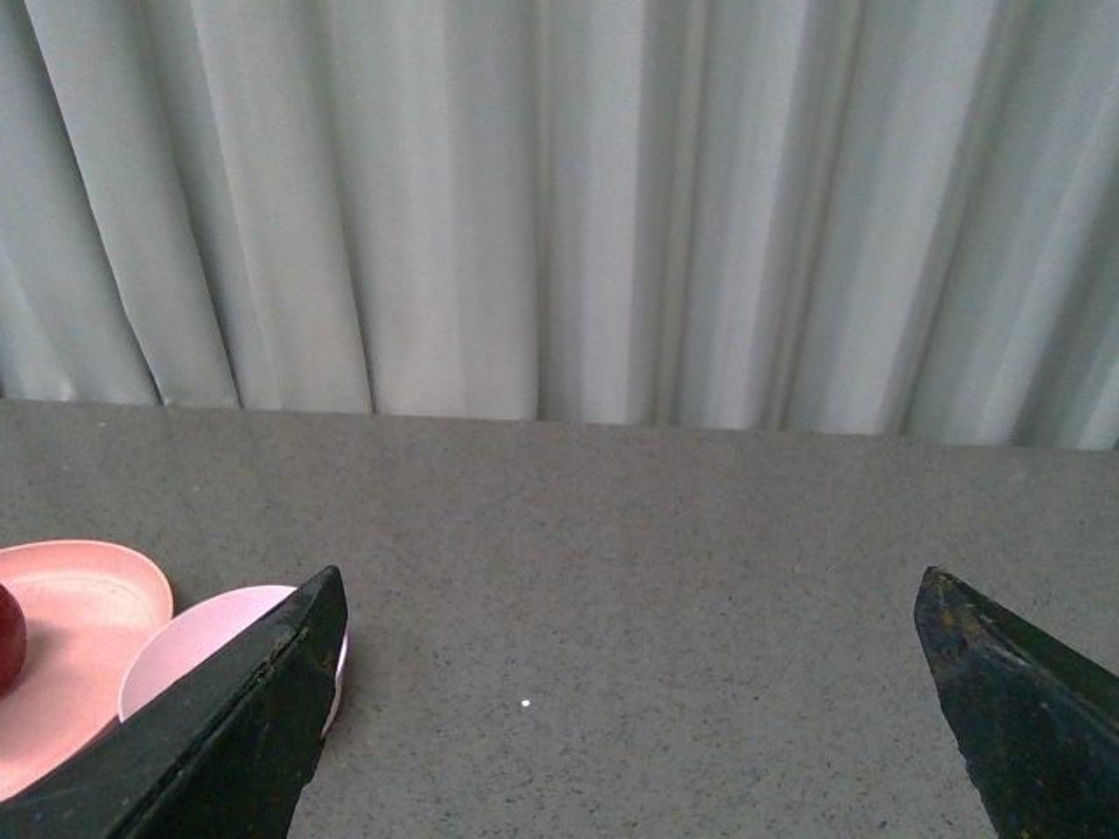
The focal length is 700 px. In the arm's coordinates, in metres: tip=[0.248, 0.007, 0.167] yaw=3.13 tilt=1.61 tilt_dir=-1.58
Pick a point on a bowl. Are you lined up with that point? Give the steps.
Bowl: at (215, 621)
Spot straight below the gripper: below the image
Error right in the image: about -0.230 m
Error up in the image: about 0.249 m
Image right, in the arm's axes = (cos(yaw), sin(yaw)) = (cos(3.13), sin(3.13)) = (-1.000, 0.012)
Image up, in the arm's axes = (-sin(yaw), cos(yaw)) = (-0.012, -1.000)
Move = error right * image right + error up * image up = -0.230 * (-1.000, 0.012) + 0.249 * (-0.012, -1.000) = (0.227, -0.252) m
Target = tip + move = (0.248, 0.007) + (0.227, -0.252) = (0.475, -0.245) m
Distance to move = sqrt(0.227^2 + (-0.252)^2) = 0.339 m
Lined up (within 0.02 m)? 0.339 >= 0.02, so no
